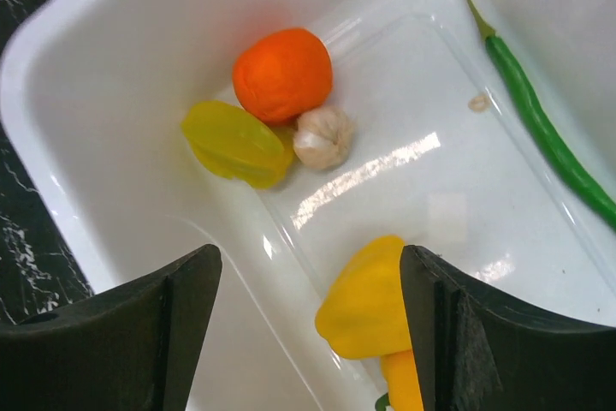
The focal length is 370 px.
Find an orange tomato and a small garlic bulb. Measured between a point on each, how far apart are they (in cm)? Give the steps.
Orange tomato: pixel (283, 74), depth: about 24.6 cm
Small garlic bulb: pixel (322, 137), depth: about 26.7 cm
Offset in the image plane: about 4.6 cm
Depth offset = 26.7 - 24.6 = 2.1 cm
Straight-line distance = sqrt(offset in the image plane^2 + depth offset^2) = sqrt(4.6^2 + 2.1^2) = 5.1 cm
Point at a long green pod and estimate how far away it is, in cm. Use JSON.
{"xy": [565, 158], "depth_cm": 26.5}
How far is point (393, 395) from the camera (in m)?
0.241
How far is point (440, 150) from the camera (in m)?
0.291
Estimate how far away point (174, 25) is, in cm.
21.7
